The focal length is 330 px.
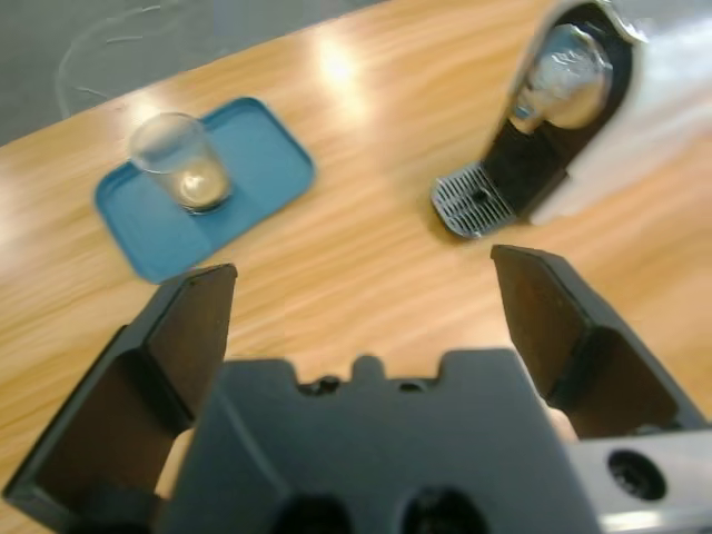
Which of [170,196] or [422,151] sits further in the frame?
[422,151]

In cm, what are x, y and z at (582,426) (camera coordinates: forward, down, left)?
(8.0, 3.4, -5.3)

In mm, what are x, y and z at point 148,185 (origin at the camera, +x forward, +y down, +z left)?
(407, -127, 265)

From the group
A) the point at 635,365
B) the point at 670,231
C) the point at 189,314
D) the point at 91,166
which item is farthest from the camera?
the point at 91,166

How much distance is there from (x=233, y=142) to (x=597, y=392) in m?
0.461

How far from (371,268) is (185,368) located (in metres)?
0.300

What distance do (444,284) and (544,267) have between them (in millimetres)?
283

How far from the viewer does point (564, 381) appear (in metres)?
0.081

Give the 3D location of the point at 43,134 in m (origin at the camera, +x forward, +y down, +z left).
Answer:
(0.432, -0.209, 0.431)

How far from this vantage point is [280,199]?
0.399 metres

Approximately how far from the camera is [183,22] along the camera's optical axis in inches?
60.14

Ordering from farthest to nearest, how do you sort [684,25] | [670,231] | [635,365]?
[670,231] → [684,25] → [635,365]

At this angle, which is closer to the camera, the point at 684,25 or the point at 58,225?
the point at 684,25

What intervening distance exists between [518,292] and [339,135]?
38.9 centimetres

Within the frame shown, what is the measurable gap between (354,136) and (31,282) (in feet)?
1.379

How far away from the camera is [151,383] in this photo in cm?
7.6

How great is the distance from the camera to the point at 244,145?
421mm

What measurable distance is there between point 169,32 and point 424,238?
6.135ft

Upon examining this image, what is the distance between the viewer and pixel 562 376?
0.264ft

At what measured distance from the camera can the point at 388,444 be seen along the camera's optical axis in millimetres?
46

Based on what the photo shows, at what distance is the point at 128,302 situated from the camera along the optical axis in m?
0.366

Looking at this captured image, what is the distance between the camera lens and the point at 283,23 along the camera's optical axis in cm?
151.1
